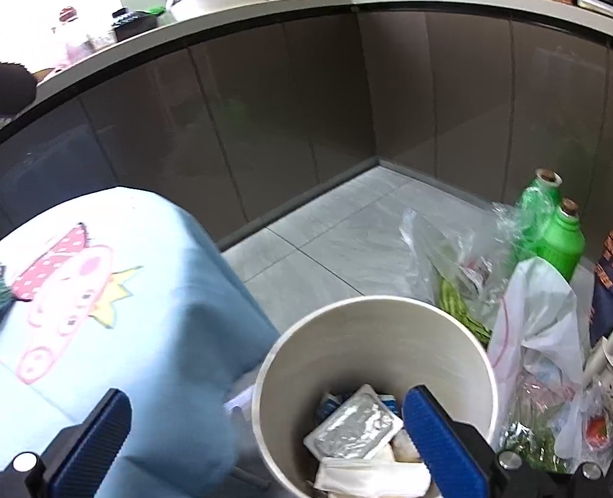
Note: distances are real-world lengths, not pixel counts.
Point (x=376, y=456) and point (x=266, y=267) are 33.0 in apart.
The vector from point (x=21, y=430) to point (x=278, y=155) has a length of 45.0 in.
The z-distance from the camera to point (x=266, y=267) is 43.5 in.
